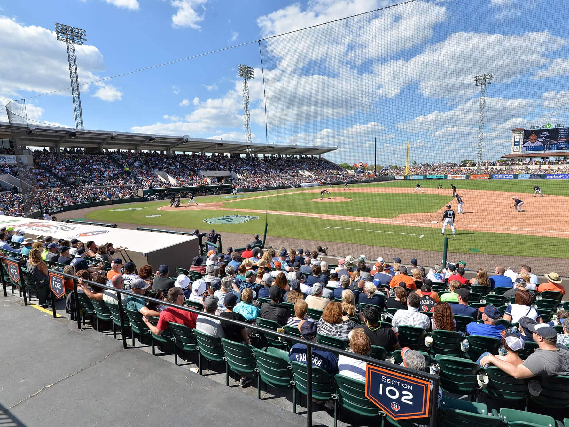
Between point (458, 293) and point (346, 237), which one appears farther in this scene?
point (346, 237)

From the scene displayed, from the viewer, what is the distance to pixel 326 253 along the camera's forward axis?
1448 centimetres

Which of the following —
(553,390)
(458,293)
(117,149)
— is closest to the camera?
(553,390)

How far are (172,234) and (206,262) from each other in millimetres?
3308

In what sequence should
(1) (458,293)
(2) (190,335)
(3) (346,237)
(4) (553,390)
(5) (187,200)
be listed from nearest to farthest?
(4) (553,390), (2) (190,335), (1) (458,293), (3) (346,237), (5) (187,200)

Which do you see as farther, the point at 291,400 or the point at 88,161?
the point at 88,161

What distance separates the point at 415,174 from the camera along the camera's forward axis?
229 ft

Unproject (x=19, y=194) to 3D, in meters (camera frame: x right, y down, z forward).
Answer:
(-29.37, -2.13, 33.38)

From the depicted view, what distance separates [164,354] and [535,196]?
1589 inches

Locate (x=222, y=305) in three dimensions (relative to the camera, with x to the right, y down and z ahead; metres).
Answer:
(-1.13, 1.69, 5.39)

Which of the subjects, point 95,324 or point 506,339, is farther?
point 95,324

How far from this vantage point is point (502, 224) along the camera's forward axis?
761 inches

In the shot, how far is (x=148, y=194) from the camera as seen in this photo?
4438 cm

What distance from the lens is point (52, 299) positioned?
6.25m

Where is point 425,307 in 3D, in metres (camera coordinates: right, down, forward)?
(2.67, 1.78, 5.45)

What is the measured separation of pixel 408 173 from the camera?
69.5 m

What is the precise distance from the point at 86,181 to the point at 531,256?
5163 centimetres

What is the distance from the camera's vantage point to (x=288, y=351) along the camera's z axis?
4.54 metres

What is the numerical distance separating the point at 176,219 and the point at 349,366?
80.2 feet

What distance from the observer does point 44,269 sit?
278 inches

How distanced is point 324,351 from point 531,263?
12.7 metres

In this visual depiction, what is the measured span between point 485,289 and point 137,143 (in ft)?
199

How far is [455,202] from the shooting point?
28942mm
